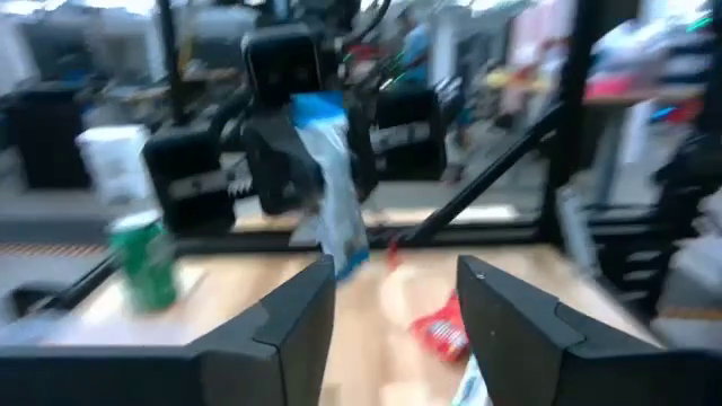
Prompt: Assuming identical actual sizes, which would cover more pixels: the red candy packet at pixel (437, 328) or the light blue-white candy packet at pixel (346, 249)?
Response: the light blue-white candy packet

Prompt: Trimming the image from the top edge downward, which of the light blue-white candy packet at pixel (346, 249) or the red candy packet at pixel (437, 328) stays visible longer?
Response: the red candy packet

